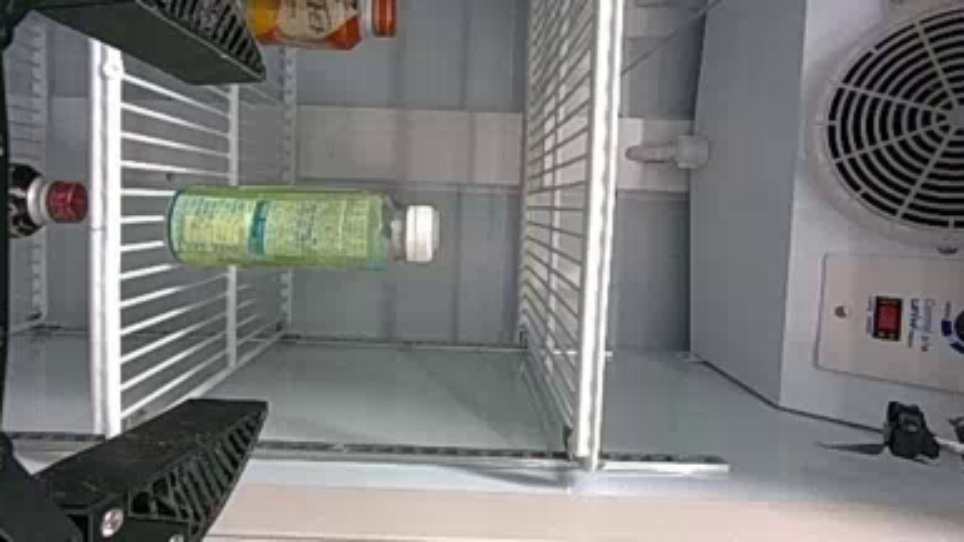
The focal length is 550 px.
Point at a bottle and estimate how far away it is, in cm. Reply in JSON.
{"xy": [289, 227], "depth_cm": 36.7}
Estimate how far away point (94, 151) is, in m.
0.30
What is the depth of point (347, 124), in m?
0.64
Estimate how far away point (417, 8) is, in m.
0.64
